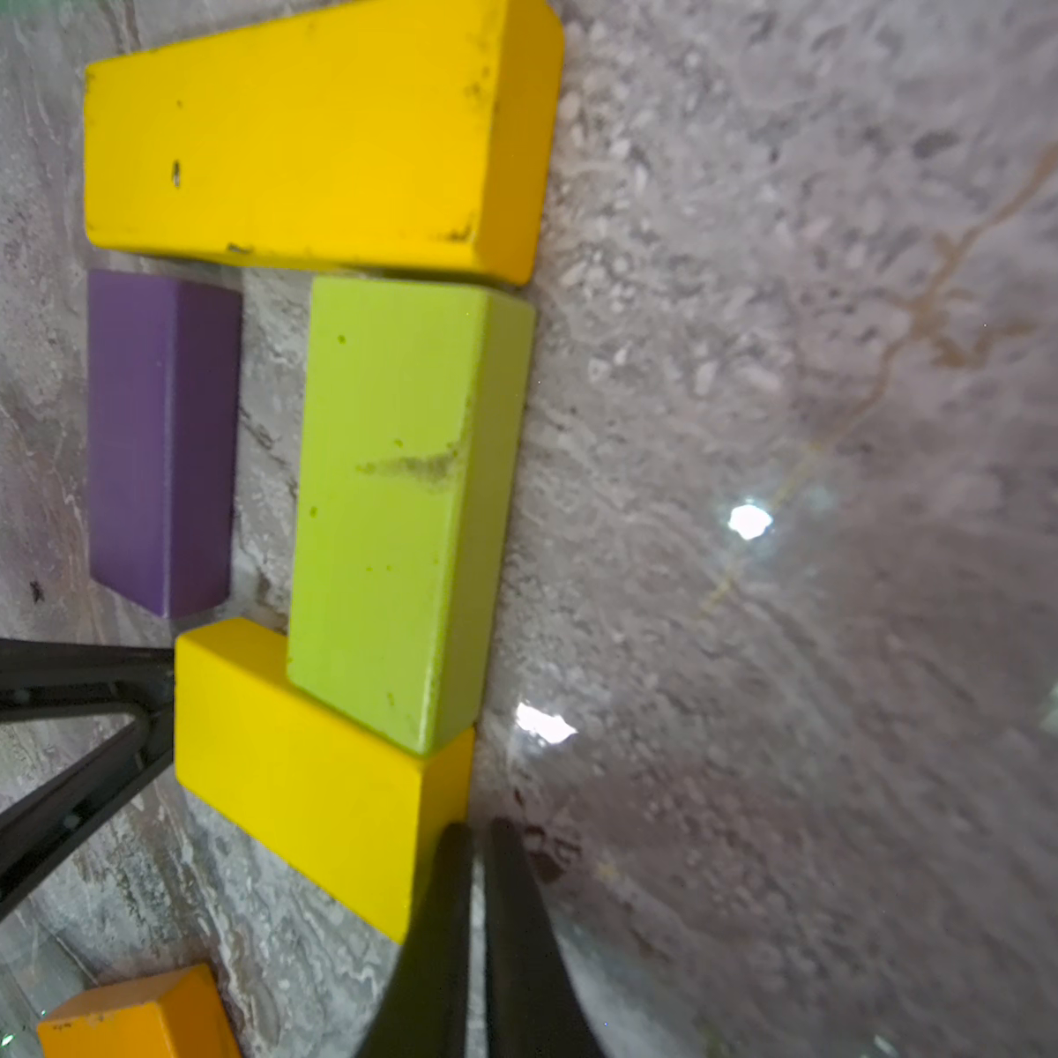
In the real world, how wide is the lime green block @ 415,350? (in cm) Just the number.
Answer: 3.2
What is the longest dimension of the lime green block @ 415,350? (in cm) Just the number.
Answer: 5.9
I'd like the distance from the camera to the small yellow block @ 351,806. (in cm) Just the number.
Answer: 9.3
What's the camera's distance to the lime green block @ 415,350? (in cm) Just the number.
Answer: 7.7
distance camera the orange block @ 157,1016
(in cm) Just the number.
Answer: 14.1
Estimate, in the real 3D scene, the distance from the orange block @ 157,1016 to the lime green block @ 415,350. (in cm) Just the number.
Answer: 16.0
